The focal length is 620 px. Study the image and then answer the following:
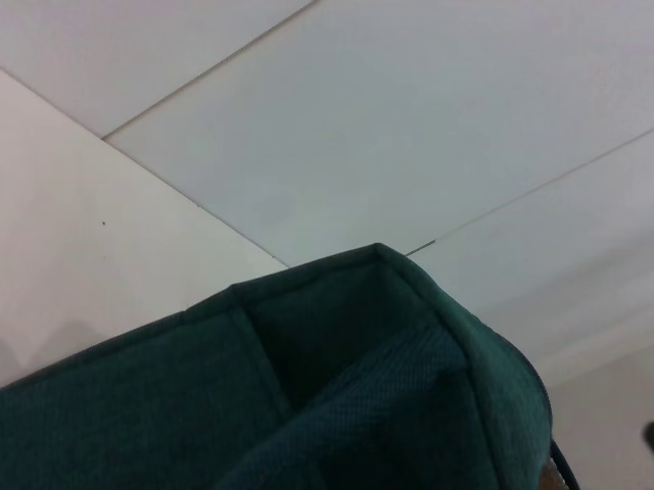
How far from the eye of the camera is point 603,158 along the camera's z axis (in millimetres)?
649

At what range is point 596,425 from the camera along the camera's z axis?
1542 mm

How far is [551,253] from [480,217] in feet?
0.631

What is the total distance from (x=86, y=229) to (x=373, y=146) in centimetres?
25.1

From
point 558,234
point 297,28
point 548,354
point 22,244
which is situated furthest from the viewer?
point 548,354

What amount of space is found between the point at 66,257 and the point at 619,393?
4.981 ft

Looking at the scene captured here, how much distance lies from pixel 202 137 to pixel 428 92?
6.98 inches

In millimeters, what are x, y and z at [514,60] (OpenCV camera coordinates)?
(148, -144, 481)

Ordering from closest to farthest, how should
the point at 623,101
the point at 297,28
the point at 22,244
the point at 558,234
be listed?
the point at 22,244
the point at 297,28
the point at 623,101
the point at 558,234

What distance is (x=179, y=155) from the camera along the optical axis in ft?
1.572

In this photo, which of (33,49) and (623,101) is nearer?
(33,49)

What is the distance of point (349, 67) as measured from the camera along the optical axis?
1.448 feet

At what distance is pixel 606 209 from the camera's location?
0.757 m

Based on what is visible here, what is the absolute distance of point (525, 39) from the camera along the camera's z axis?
0.463 m

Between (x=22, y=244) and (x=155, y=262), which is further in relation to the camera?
(x=155, y=262)

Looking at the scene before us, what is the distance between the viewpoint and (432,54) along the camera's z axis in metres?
0.451

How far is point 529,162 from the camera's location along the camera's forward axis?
2.026 feet

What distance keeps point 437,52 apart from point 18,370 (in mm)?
339

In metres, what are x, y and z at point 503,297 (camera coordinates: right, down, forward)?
(0.269, 0.074, 0.921)

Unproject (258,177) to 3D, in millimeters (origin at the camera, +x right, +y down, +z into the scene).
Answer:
(-53, -60, 526)

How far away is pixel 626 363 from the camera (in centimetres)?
154.6

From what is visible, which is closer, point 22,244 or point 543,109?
point 22,244

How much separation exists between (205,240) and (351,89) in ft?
0.573
